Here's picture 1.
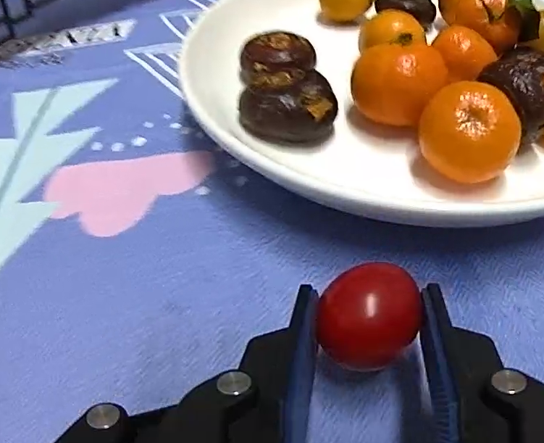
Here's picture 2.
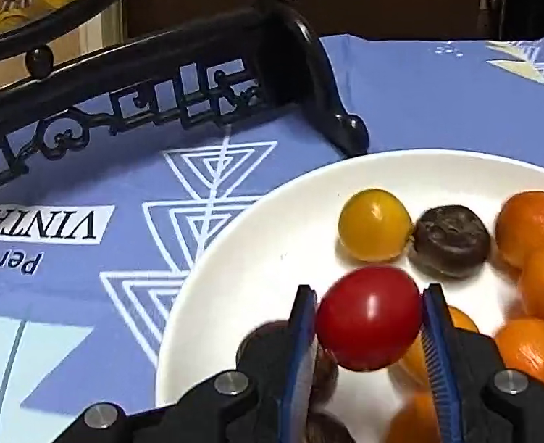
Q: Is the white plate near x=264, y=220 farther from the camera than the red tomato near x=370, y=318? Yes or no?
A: yes
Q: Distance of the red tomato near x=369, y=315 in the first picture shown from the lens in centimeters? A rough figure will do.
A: 11
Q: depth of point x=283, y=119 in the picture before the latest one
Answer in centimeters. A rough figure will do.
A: 18
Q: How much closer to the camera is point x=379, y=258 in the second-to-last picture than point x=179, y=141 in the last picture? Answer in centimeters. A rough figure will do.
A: 18
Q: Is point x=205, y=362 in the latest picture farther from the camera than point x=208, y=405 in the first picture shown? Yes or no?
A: yes
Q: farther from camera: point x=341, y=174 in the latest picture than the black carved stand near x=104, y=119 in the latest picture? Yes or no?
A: no
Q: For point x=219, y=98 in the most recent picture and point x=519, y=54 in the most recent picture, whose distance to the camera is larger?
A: point x=519, y=54 in the most recent picture
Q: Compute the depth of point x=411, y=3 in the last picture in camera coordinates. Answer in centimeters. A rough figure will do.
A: 87
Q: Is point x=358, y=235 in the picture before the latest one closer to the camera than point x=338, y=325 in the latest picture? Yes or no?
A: no
